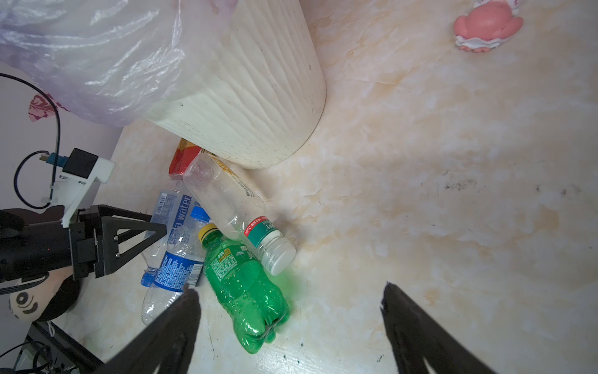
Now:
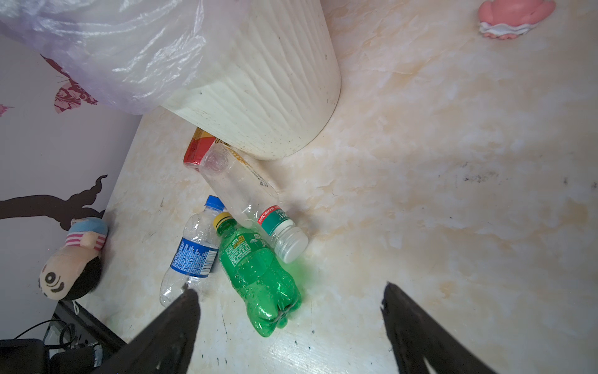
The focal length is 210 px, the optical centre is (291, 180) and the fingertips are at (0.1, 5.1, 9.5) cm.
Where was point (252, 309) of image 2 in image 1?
[239, 325]
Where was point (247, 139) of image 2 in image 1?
[232, 149]
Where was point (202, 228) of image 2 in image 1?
[187, 241]
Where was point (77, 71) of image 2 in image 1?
[47, 83]
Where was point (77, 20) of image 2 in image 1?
[44, 33]
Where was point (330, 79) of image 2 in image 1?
[315, 88]
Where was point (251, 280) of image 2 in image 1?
[238, 294]
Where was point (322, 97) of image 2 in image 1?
[307, 107]
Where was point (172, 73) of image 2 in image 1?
[149, 86]
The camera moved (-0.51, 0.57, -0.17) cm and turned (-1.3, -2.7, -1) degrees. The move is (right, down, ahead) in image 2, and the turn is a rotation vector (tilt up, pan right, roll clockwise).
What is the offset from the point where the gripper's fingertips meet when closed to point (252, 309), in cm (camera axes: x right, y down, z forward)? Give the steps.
In image 1: (239, 325)
Lens distortion: small
Without the rotation = (239, 325) rotated by (1.3, 2.7, 1) degrees = (248, 316)
Disparity in y = 316 - 309 = 7 px, too small to triangulate
Depth: about 22.9 cm
Right of the camera: about -4.3 cm
Down from the camera: about 13.2 cm
Offset = (right, down, depth) - fingertips = (-4.3, 13.2, 22.9) - (0.1, 5.1, 9.5) = (-4.4, 8.1, 13.4) cm
Between the fingers? no
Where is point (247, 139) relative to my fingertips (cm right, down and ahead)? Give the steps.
In image 1: (232, 149)
Lens distortion: small
Without the rotation = (232, 149) rotated by (1.3, 2.7, 1) degrees = (243, 144)
Disparity in y = 144 - 139 = 5 px, too small to triangulate
Depth: about 26.3 cm
Right of the camera: about -5.6 cm
Down from the camera: about -4.8 cm
Offset = (right, down, depth) - fingertips = (-5.6, -4.8, 26.3) - (0.1, 5.1, 9.5) = (-5.7, -9.9, 16.8) cm
Between the fingers? no
